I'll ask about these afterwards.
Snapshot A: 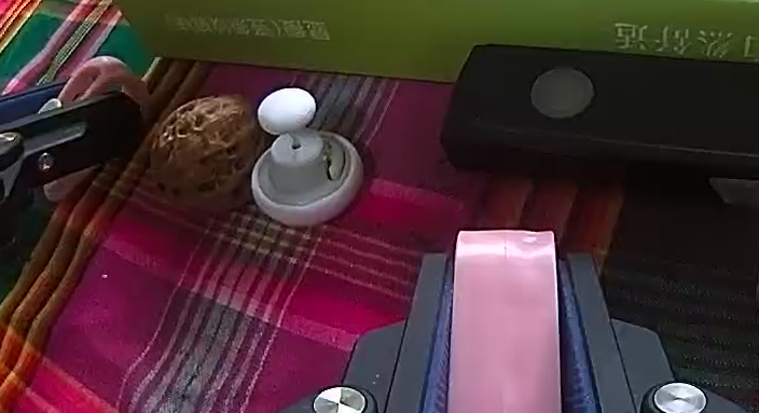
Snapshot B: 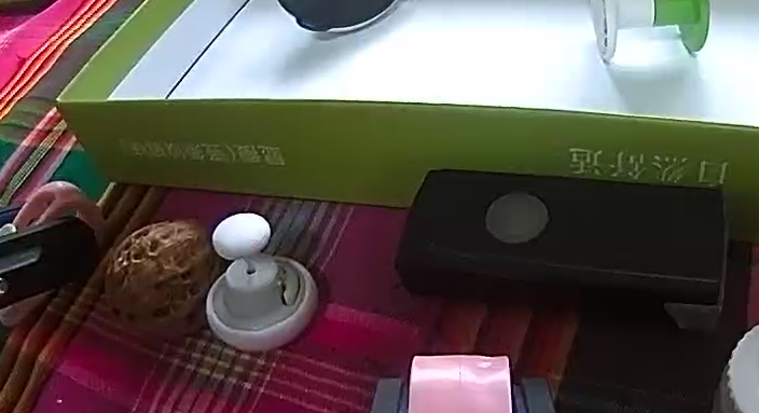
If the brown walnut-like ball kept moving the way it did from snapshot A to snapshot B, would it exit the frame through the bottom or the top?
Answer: the bottom
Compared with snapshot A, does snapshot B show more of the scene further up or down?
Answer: up
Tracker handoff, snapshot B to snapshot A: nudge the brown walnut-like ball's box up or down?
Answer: up
